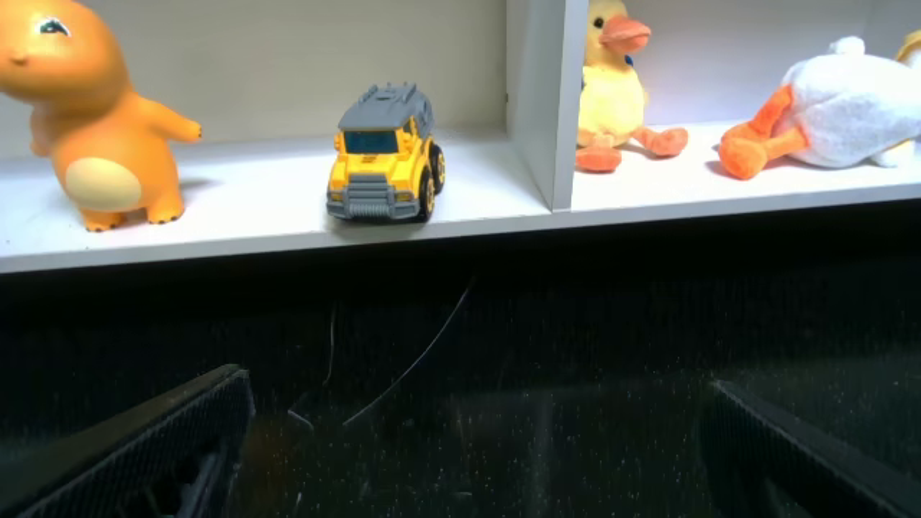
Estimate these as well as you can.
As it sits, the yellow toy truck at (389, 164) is 6.8 cm tall.
